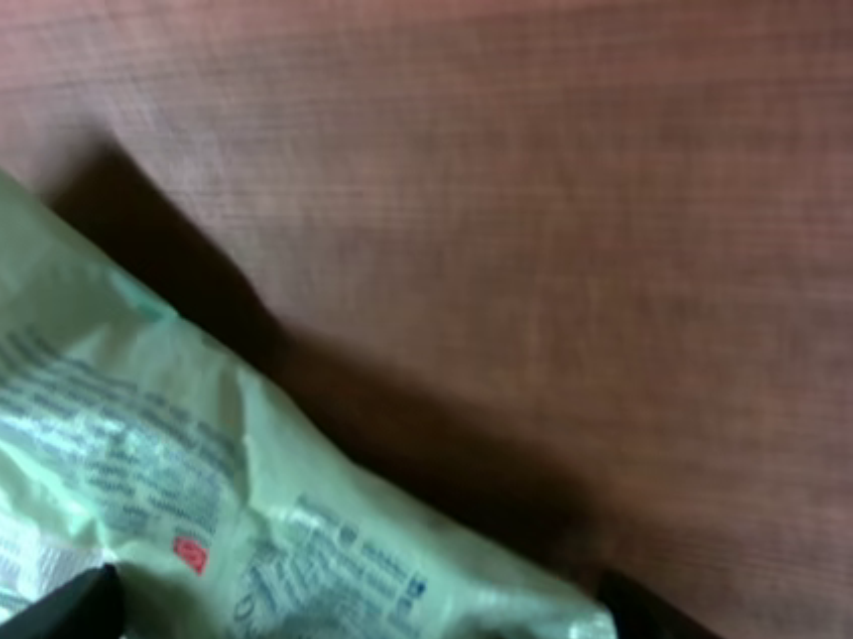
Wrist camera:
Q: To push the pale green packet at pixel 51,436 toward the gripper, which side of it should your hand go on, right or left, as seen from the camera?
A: Left.
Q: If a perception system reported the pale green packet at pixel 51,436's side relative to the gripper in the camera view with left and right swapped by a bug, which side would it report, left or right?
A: Right.
